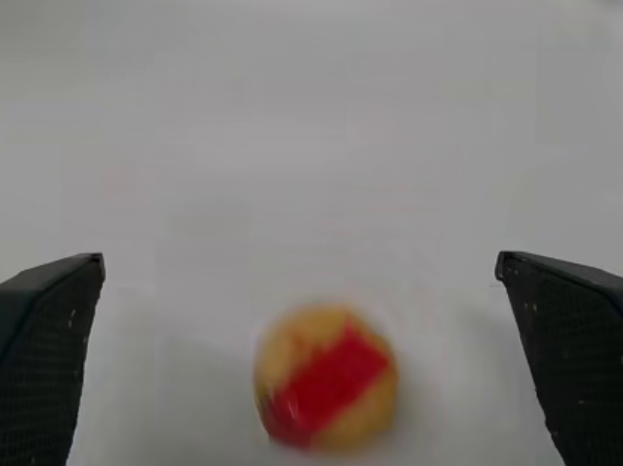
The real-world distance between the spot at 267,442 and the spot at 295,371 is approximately 0.5 in.
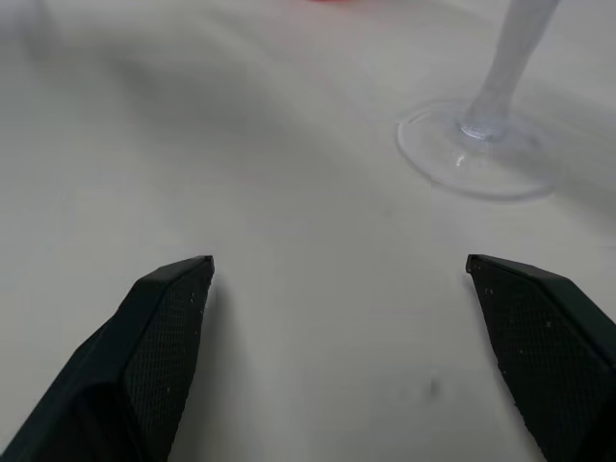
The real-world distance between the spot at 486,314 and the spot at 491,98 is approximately 4.5 in.
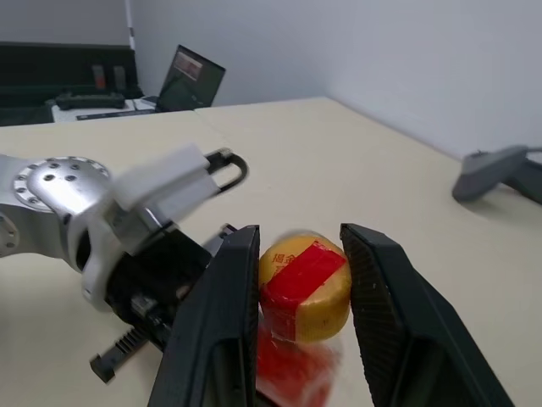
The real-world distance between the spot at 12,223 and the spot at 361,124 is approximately 27.3 in.
